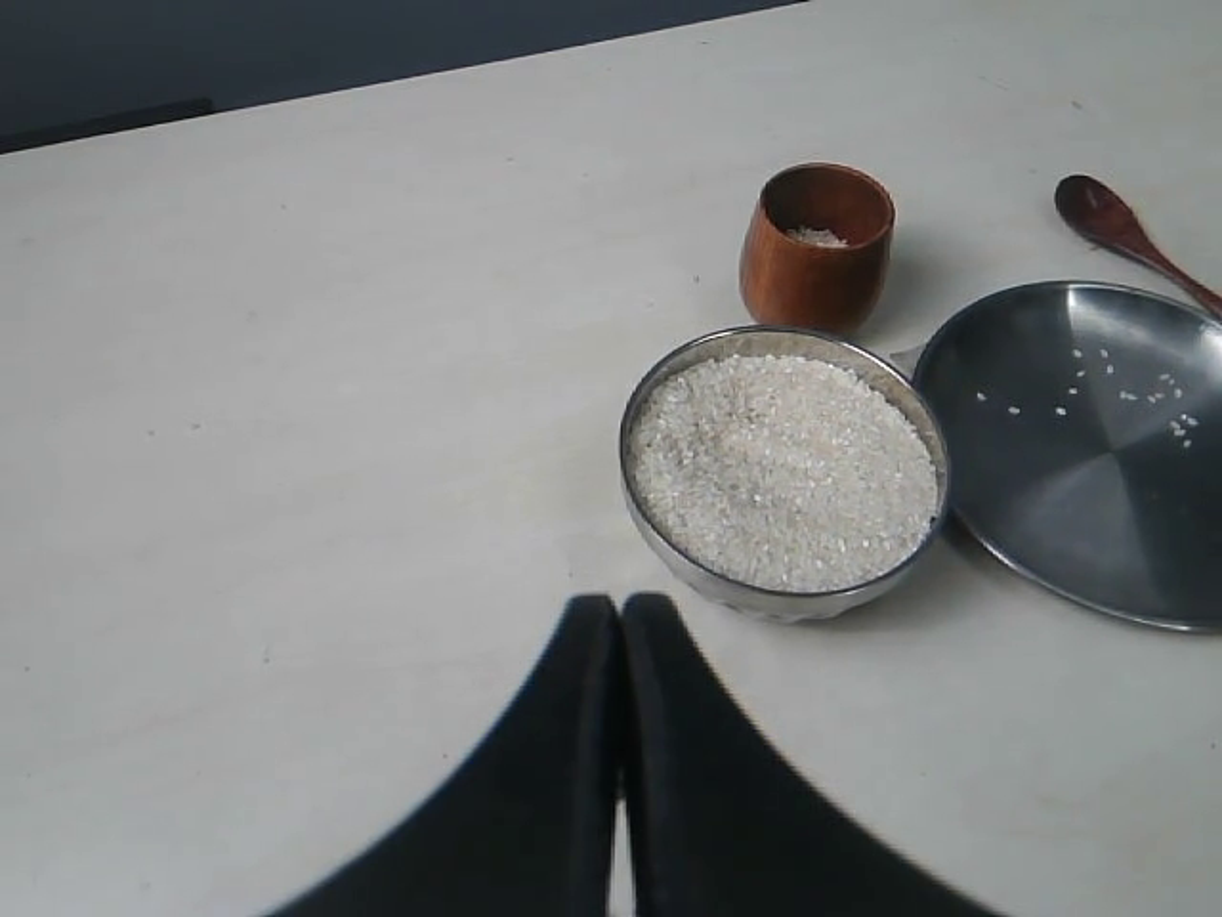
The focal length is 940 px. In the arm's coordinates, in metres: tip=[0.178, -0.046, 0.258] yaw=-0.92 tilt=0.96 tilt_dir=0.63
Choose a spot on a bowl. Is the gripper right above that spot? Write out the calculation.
Bowl: pixel (757, 339)
Going straight down, the gripper lands: below the picture
Error right in the picture ≈ 0.076 m
Error up in the picture ≈ 0.239 m
Picture right, in the arm's axes = (cos(yaw), sin(yaw)) = (cos(-0.92), sin(-0.92)) = (0.606, -0.796)
Picture up, in the arm's axes = (-sin(yaw), cos(yaw)) = (0.796, 0.606)
Move = error right × picture right + error up × picture up = 0.076 × (0.606, -0.796) + 0.239 × (0.796, 0.606) = (0.236, 0.084) m
Target = tip + move = (0.178, -0.046) + (0.236, 0.084) = (0.414, 0.038) m
Length of the move = √(0.236² + 0.084²) = 0.251 m
Lined up (within 0.02 m)? 0.251 ≥ 0.02, so no
